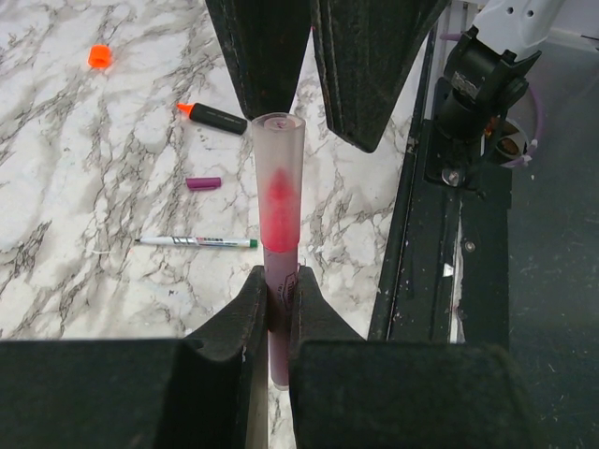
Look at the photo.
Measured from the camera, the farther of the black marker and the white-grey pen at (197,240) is the black marker.
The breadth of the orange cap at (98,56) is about 3.2 cm.
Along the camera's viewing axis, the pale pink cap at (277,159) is 9.5 cm out.
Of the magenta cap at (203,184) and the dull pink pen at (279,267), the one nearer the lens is the dull pink pen.
